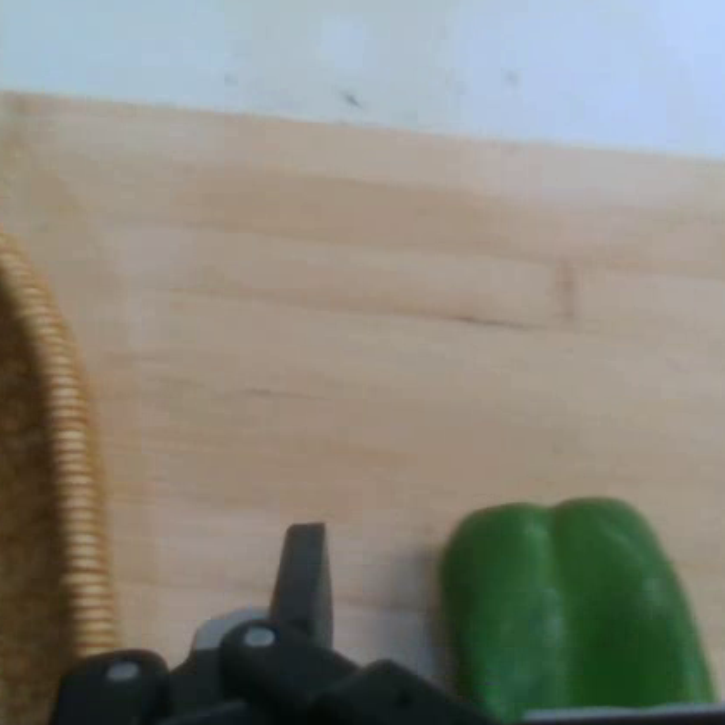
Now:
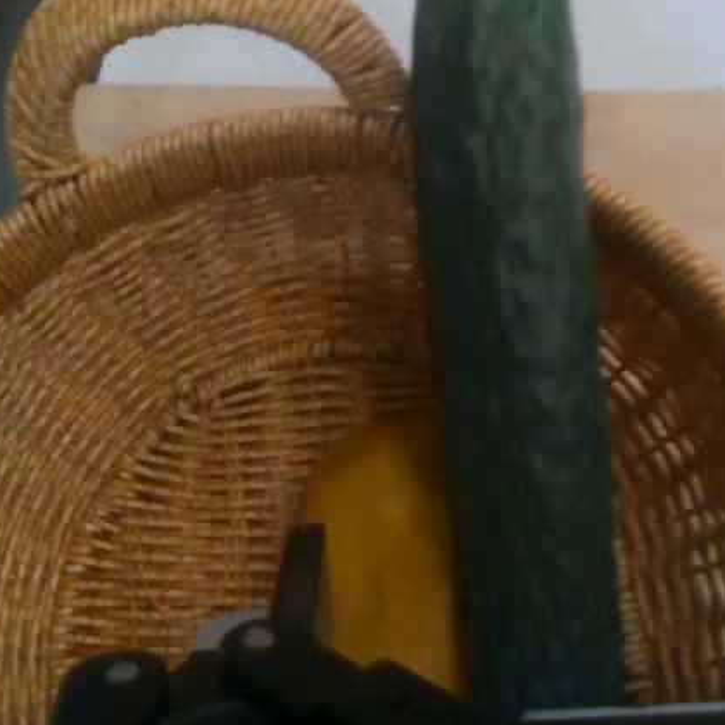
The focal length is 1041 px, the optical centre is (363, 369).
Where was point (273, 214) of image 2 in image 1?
out of view
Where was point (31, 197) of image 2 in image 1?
out of view
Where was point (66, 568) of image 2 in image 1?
out of view
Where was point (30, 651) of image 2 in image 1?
out of view
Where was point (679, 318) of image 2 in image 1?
out of view
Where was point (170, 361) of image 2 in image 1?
out of view
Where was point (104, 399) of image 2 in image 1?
out of view
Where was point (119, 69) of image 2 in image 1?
out of view
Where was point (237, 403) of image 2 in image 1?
out of view
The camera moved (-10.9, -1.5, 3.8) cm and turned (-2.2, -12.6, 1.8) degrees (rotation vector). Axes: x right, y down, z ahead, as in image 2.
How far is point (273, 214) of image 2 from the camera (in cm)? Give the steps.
In image 1: out of view, so can't triangulate
Depth ≈ 30.2 cm
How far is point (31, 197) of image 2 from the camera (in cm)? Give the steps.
In image 1: out of view, so can't triangulate
Depth ≈ 27.9 cm
